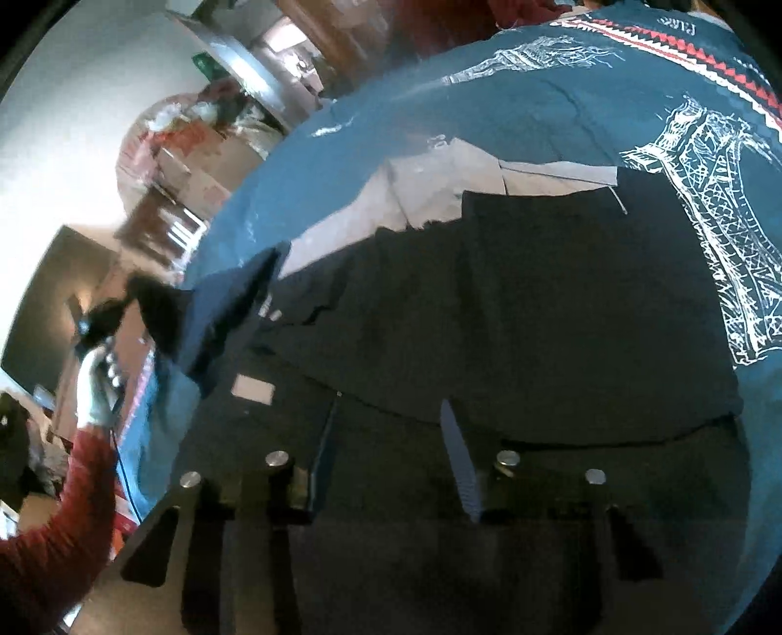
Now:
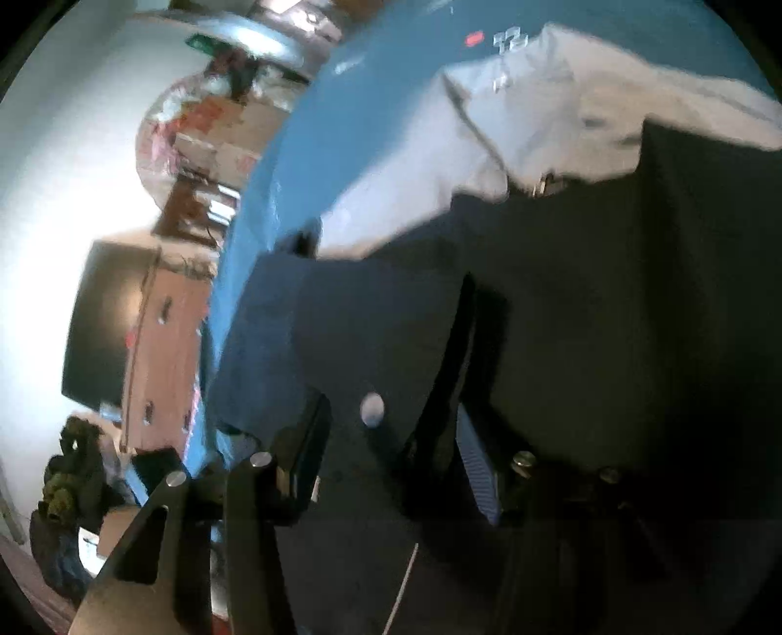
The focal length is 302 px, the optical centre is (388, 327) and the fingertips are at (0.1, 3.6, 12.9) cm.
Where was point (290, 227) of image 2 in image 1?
[264, 247]
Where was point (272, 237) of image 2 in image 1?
[246, 253]
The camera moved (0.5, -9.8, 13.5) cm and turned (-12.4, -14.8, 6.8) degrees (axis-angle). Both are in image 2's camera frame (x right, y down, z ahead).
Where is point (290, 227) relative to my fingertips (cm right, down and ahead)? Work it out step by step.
In image 1: (264, 247)
Lens distortion: too large to triangulate
Depth by eye ~ 27.3 cm
Right of the camera ~ -9.6 cm
Down from the camera ~ -9.7 cm
Offset = (right, down, depth) - fingertips = (-9.6, -9.7, 27.3) - (0.1, 3.6, 12.9) = (-9.7, -13.3, 14.4) cm
If I closed now, would that point be between the fingertips? no
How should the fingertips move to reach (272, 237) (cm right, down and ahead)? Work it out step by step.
In image 1: (246, 253)
Lens distortion: too large to triangulate
Depth by eye ~ 30.5 cm
Right of the camera ~ -12.8 cm
Down from the camera ~ -9.9 cm
Offset = (right, down, depth) - fingertips = (-12.8, -9.9, 30.5) - (0.1, 3.6, 12.9) = (-12.9, -13.5, 17.6) cm
If I closed now, would that point be between the fingertips? no
